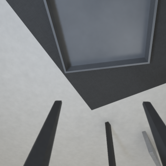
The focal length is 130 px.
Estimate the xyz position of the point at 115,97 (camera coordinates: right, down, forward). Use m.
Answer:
(0.130, 0.058, 0.538)

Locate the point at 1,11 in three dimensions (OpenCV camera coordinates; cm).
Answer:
(-62.1, -54.7, 106.6)

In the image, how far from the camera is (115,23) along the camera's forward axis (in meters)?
0.371

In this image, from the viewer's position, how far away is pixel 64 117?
1.767 m

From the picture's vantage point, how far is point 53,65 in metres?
1.317

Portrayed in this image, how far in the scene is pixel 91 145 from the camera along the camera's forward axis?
2141 mm

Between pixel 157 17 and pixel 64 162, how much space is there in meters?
2.792

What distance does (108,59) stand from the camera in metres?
0.438

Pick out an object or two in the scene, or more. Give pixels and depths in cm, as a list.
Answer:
- tray (102,32): 38.9 cm

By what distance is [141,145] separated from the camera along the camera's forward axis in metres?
2.082

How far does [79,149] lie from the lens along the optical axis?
2240 mm

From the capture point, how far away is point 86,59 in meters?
0.443
